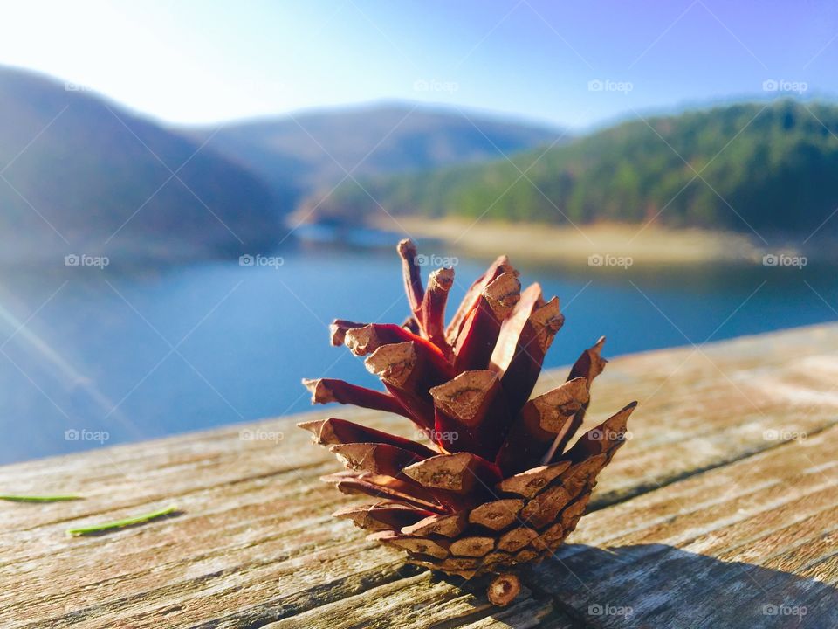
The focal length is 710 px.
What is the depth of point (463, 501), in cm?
10.0
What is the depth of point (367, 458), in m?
0.100
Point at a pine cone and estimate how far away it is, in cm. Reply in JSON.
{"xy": [467, 429], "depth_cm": 10.1}
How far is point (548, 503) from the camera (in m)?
0.100
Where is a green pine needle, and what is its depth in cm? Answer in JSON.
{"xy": [122, 522], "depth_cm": 12.9}
